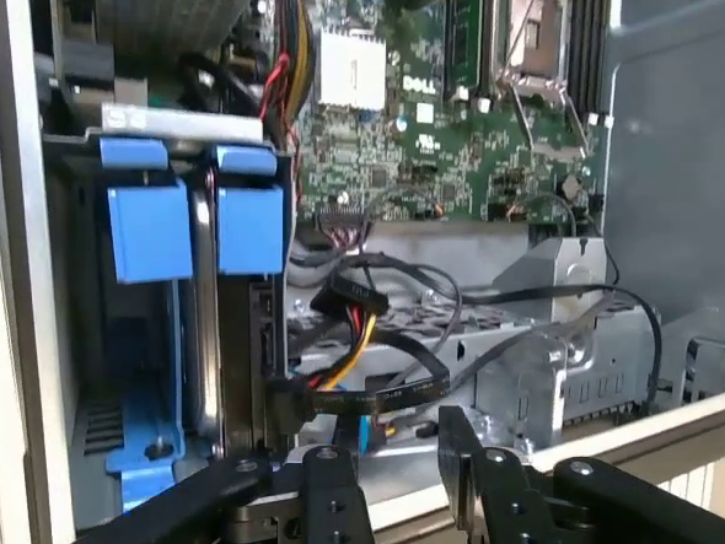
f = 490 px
Depth comparison between the green motherboard located at column 465, row 145 and the disk located at column 246, row 225: which is farther? -> the green motherboard
Less than 60 centimetres between the lens and the spot at column 691, row 36? Reply YES or NO. -> YES
What's the depth of the spot at column 723, row 47 in this frame in centimetres? -> 34.0 centimetres
